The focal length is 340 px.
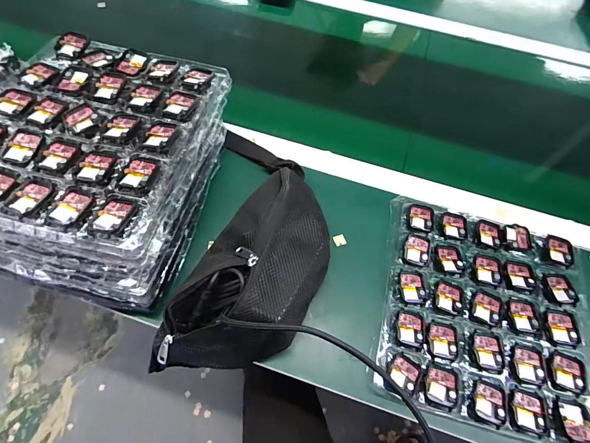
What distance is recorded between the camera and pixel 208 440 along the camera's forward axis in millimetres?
971

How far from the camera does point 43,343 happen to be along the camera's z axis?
3.466 ft

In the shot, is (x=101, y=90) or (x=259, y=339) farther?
(x=101, y=90)

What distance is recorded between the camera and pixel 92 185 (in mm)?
366

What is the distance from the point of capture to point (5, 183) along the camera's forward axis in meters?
0.366

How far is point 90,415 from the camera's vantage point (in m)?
0.978

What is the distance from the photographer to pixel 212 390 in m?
1.024

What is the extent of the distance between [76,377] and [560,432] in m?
1.169

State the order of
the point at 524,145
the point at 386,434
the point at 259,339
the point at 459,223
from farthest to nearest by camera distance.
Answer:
the point at 524,145 > the point at 386,434 > the point at 459,223 > the point at 259,339

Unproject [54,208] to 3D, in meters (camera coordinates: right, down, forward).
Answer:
(-0.251, -0.014, 0.351)

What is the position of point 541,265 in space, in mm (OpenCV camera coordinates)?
(355, 63, 498)

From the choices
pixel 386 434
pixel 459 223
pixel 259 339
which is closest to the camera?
pixel 259 339

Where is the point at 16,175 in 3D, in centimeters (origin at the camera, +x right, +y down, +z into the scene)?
(-30.9, -5.1, 37.2)

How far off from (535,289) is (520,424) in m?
0.174

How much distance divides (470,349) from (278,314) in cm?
25.8

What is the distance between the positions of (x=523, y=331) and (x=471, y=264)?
103mm

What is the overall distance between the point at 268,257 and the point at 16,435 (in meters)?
1.080

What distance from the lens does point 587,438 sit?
15.49 inches

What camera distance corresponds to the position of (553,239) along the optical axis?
503 millimetres

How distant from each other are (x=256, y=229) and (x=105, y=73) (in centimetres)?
29.8

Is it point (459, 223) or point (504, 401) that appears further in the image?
point (459, 223)

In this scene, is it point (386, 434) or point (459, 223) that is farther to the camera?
point (386, 434)

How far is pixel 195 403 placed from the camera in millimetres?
1009
